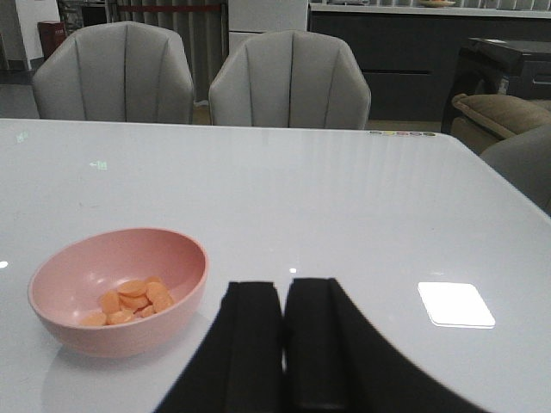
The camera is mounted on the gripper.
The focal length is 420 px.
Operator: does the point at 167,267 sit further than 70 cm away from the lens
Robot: Nope.
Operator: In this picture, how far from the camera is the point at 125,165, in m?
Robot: 0.696 m.
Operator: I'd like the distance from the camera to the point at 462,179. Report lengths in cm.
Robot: 68.3 cm.
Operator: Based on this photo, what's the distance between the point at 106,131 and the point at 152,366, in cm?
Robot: 64.5 cm.
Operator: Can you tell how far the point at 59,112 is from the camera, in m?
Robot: 1.309 m.
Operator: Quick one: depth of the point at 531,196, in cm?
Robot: 71.2 cm.
